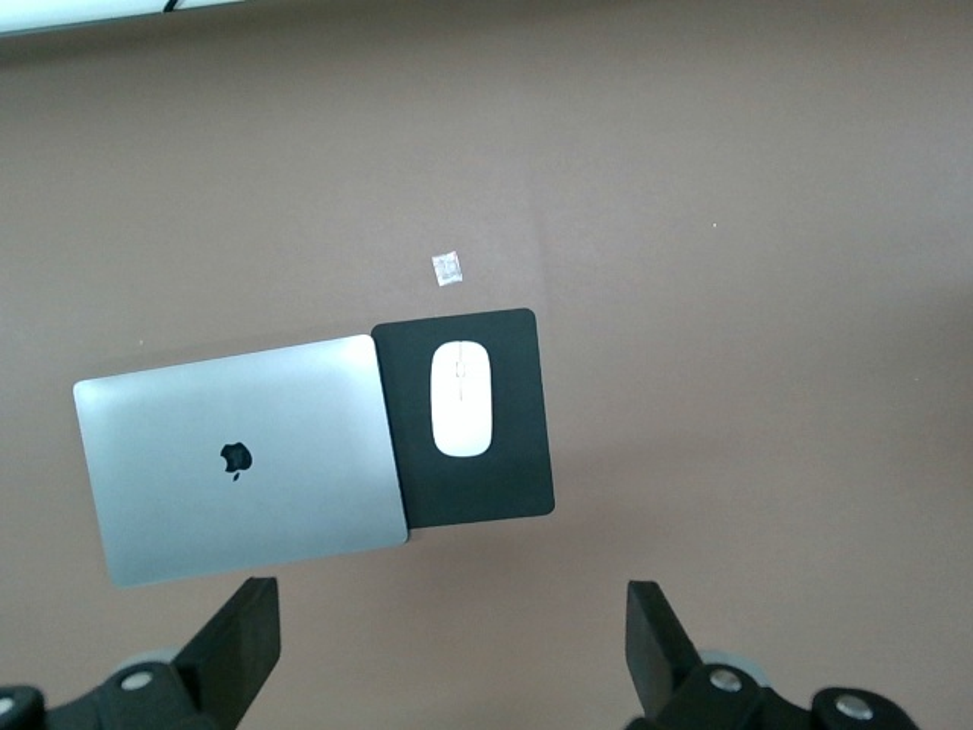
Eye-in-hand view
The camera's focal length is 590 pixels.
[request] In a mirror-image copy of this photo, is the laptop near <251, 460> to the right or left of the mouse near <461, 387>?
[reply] right
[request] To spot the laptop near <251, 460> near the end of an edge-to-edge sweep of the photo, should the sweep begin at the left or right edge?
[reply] right
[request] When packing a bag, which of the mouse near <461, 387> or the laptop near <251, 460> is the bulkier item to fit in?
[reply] the laptop
